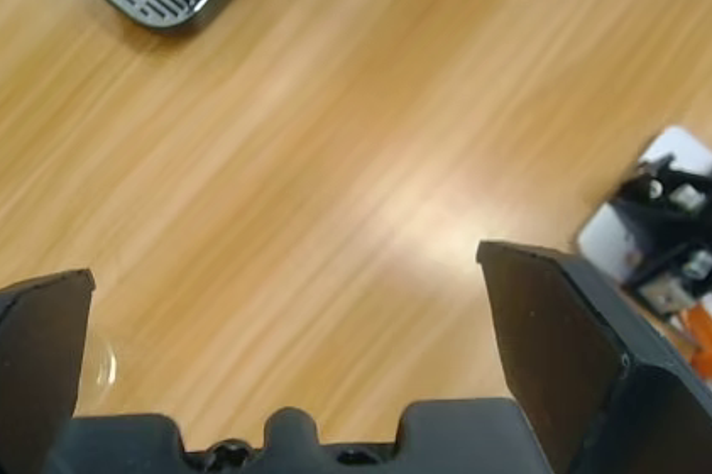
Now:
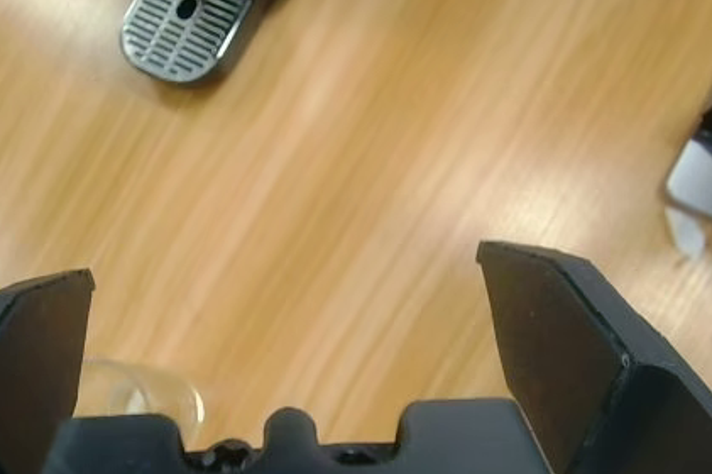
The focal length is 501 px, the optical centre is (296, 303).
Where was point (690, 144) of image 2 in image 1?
[605, 207]
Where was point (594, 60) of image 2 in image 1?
[543, 111]
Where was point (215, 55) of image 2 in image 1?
[192, 7]
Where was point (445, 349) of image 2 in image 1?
[362, 349]
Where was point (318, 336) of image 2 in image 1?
[245, 316]
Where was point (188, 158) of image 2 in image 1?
[143, 107]
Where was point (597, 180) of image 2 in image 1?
[523, 221]
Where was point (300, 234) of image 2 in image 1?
[245, 212]
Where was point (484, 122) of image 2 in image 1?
[438, 144]
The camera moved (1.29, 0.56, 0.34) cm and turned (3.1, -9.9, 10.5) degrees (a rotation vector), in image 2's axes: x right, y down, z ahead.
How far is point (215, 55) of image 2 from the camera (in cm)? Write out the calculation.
Same point in image 1: (192, 7)
Lens distortion: small
Without the rotation = (192, 7) rotated by (-3.1, 9.9, -10.5) degrees = (235, 65)
Shift in x = 235 − 215 = 20 px
Pixels from centre = 235 − 296 = -61 px
Depth = (focal length × move right − pixels from centre × move ahead) ÷ shift = (501 × 1.29 − (-61) × 0.34) ÷ 20 = (646.29 − (-20.74)) ÷ 20 = 667.03 ÷ 20 = 33.4 cm
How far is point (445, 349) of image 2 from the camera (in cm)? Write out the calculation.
Same point in image 1: (362, 349)
Lens distortion: small
Without the rotation = (362, 349) rotated by (-3.1, 9.9, -10.5) degrees = (464, 357)
Shift in x = 464 − 445 = 19 px
Pixels from centre = 464 − 296 = 168 px
Depth = (focal length × move right − pixels from centre × move ahead) ÷ shift = (501 × 1.29 − 168 × 0.34) ÷ 19 = (646.29 − 57.12) ÷ 19 = 589.17 ÷ 19 = 31.0 cm
